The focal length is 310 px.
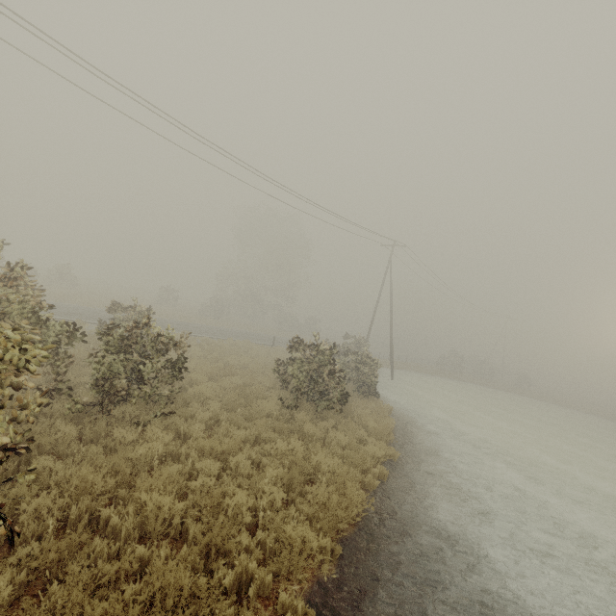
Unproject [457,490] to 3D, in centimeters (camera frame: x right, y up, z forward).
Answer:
(424, -517, 873)

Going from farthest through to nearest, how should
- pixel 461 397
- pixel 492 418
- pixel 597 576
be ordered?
1. pixel 461 397
2. pixel 492 418
3. pixel 597 576

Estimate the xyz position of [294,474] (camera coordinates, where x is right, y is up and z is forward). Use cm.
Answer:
(-29, -342, 630)

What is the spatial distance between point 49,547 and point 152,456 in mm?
2312

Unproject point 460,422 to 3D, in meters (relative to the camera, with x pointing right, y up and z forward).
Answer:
(8.75, -6.54, 17.67)

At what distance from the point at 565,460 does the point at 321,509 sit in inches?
648

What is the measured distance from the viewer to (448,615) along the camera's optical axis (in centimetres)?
455

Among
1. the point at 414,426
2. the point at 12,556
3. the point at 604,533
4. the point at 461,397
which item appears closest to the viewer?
the point at 12,556

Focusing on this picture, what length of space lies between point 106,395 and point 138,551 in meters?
3.94

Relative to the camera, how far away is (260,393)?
37.8ft

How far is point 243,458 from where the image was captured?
21.5 feet

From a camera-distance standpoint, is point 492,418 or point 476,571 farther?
point 492,418

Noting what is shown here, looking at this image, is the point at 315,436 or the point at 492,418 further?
the point at 492,418

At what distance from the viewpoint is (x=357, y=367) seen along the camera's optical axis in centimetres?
1556

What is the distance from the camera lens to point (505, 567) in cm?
599

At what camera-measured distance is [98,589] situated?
12.1 ft

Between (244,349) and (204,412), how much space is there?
1391 cm
